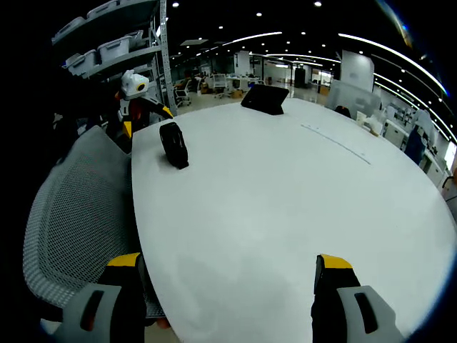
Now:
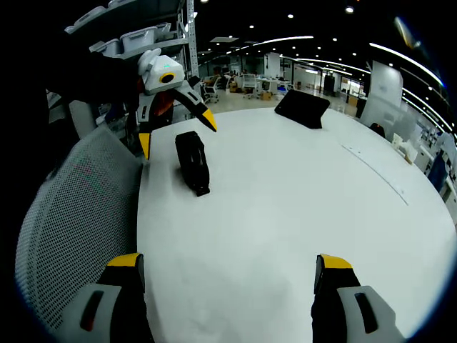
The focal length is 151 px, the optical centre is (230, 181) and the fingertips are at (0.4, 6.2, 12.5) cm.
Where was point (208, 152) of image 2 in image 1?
[186, 137]
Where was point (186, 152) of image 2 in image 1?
[168, 135]
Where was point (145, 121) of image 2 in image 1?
[126, 115]
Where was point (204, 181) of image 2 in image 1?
[183, 157]
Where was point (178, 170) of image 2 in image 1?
[162, 156]
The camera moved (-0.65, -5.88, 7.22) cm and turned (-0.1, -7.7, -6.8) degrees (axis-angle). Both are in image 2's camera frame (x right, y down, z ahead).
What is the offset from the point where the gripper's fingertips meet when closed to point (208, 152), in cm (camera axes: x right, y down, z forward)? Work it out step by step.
Same point in image 1: (186, 137)
Lens distortion: too large to triangulate
Estimated depth: about 35.5 cm
Right of the camera = (x - centre x) * depth / focal length = (208 - 230) * 35.5 / 151 = -5.2 cm
Down from the camera = (y - centre y) * depth / focal length = (152 - 181) * 35.5 / 151 = -6.8 cm
From the fingertips = (right, down, depth) - fingertips = (-5.2, -6.8, 35.5) - (0.4, 6.2, 12.5) = (-5.6, -13.0, 23.0) cm
Between the fingers? no
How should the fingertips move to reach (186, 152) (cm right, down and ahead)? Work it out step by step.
Same point in image 1: (168, 135)
Lens distortion: too large to triangulate
Estimated depth: about 23.6 cm
Right of the camera: about -7.2 cm
Down from the camera: about -4.6 cm
From the fingertips = (right, down, depth) - fingertips = (-7.2, -4.6, 23.6) - (0.4, 6.2, 12.5) = (-7.6, -10.8, 11.1) cm
Between the fingers? no
